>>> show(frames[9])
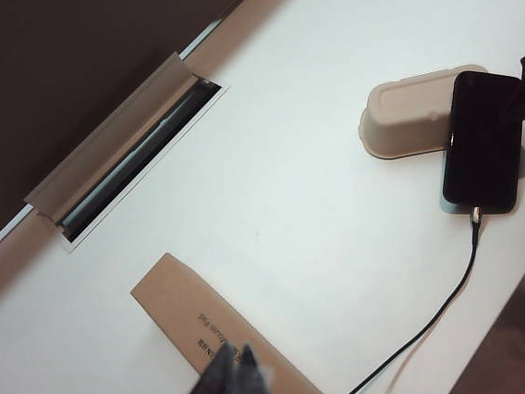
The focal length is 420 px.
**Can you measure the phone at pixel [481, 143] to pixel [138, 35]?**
58.9 cm

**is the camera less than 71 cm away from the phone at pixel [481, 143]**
Yes

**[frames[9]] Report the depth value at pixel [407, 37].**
67.8 cm

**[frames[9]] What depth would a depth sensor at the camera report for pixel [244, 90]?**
75.1 cm

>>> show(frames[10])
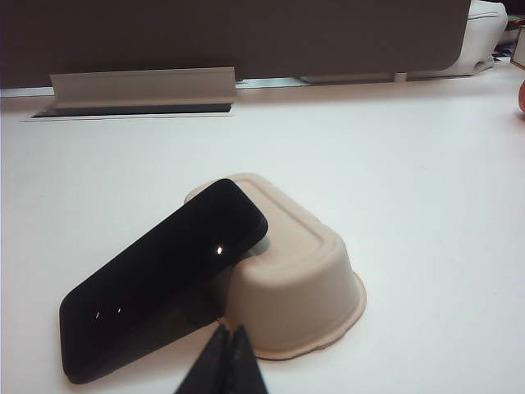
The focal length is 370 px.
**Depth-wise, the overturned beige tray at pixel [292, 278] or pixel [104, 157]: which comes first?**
The overturned beige tray at pixel [292, 278]

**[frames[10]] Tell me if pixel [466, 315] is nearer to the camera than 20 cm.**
No

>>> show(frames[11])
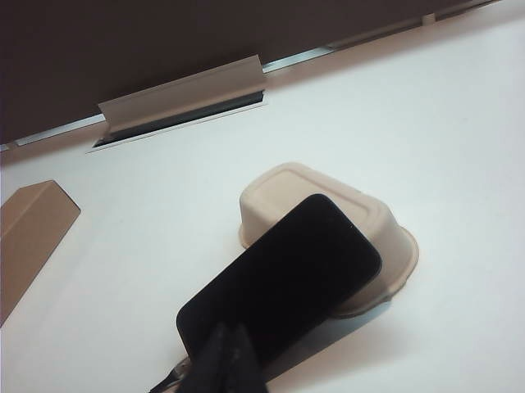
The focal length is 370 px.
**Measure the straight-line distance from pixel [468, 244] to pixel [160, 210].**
37.1 cm

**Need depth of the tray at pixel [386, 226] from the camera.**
29.7 cm

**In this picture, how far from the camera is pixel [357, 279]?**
25.8 cm

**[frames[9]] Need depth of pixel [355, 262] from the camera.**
51.5 cm

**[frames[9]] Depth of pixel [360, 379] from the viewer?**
44.8 cm

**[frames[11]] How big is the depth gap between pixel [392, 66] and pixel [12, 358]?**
23.2 cm

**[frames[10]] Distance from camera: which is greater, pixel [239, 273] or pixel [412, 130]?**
Pixel [412, 130]

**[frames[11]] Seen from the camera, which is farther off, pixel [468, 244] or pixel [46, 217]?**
Pixel [46, 217]

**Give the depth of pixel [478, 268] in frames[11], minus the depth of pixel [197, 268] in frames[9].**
-29.7 cm

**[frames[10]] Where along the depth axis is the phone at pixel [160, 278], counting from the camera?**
25.1 cm

